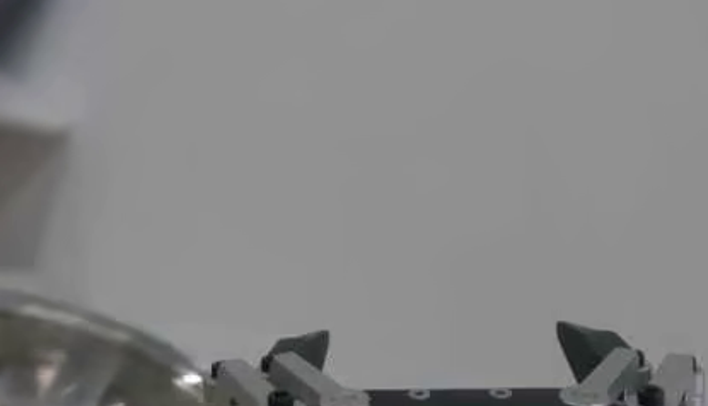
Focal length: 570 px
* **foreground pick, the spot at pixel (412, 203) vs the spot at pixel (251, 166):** the spot at pixel (412, 203)
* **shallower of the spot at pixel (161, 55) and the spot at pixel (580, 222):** the spot at pixel (580, 222)
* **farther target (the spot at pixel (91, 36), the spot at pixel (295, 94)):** the spot at pixel (91, 36)
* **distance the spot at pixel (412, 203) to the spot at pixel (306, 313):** 0.166 m
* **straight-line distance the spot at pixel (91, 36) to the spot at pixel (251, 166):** 0.427 m
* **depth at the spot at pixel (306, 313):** 0.611 m
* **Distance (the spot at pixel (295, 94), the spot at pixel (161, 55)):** 0.264 m
